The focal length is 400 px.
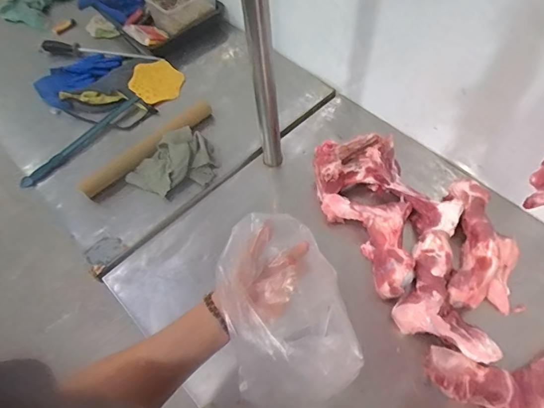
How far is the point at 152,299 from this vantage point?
907 millimetres

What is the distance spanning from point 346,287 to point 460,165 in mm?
442

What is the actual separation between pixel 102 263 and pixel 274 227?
1.870 feet

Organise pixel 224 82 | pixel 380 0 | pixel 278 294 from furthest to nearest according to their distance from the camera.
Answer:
pixel 224 82 → pixel 380 0 → pixel 278 294

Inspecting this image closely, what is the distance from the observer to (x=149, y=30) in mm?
1346

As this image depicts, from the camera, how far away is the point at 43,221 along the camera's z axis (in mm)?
1691

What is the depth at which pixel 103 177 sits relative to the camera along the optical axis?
99.8 centimetres

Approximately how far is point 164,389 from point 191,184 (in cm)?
61.8

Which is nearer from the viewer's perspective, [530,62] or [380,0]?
[530,62]

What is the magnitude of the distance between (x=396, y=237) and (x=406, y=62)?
17.22 inches

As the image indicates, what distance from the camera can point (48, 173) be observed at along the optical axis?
1.102 meters

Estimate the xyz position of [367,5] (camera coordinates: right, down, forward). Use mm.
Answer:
(223, -464, 924)

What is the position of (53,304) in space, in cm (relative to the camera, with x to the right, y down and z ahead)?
(-90.8, 41.6, 165.0)

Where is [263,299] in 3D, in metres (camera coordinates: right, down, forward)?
(-0.010, 0.118, 0.491)

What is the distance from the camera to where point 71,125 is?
3.902 feet

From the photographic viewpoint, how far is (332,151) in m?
0.973

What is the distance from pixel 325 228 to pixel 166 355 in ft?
1.739

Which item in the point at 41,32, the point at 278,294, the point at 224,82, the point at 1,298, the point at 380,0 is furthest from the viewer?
the point at 1,298

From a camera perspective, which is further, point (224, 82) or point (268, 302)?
point (224, 82)

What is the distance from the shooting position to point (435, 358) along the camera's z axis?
28.07 inches

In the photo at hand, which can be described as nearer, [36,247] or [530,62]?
[530,62]

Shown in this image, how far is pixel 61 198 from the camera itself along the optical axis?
1.003 m

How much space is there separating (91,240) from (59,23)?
3.139 feet
